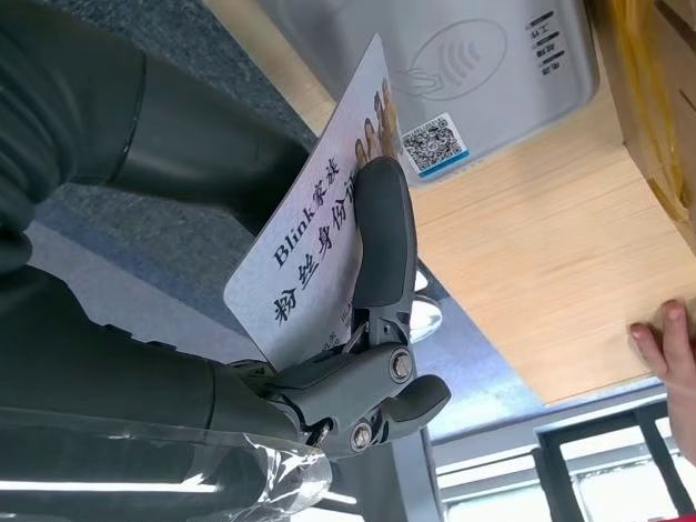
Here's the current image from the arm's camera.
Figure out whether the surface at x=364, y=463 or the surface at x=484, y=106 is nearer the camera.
The surface at x=484, y=106 is in front.
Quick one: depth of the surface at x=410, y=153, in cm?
I'd say 19.8 cm.
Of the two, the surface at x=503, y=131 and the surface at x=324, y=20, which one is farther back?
The surface at x=503, y=131 is the farther one.
